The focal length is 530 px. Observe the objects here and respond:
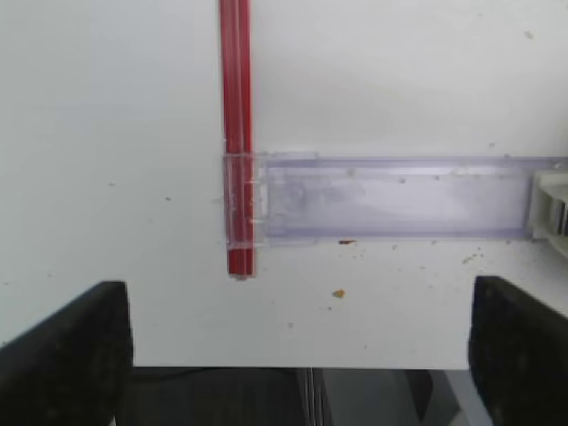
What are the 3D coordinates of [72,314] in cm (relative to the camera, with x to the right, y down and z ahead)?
(-3.9, 1.9, 10.0)

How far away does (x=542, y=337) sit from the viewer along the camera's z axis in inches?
3.52

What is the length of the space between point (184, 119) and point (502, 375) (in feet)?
0.473

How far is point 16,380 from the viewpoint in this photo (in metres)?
0.079

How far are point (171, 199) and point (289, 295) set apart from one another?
0.065 m

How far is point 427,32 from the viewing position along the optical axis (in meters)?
0.189

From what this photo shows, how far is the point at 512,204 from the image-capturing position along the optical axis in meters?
0.212

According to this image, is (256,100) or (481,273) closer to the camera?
(256,100)

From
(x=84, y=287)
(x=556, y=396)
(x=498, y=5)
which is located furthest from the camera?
(x=84, y=287)

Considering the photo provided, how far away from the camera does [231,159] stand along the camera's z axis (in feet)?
0.680

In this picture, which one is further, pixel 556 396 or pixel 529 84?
pixel 529 84

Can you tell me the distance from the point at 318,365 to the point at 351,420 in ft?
1.410

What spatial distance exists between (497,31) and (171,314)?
174mm

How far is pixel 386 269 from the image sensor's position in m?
0.225

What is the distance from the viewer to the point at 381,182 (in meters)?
0.210

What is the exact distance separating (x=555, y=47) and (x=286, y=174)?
11.0cm

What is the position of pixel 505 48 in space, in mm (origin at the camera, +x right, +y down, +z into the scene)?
(81, -60, 190)

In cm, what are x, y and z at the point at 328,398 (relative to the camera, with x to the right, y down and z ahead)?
(5.6, 23.1, 66.7)

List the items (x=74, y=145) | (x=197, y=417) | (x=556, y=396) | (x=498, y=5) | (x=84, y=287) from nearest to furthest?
1. (x=556, y=396)
2. (x=498, y=5)
3. (x=74, y=145)
4. (x=84, y=287)
5. (x=197, y=417)

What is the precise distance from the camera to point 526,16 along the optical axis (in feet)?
0.610

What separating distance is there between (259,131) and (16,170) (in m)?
0.097

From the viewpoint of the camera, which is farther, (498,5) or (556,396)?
(498,5)

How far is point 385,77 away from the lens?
7.67 inches
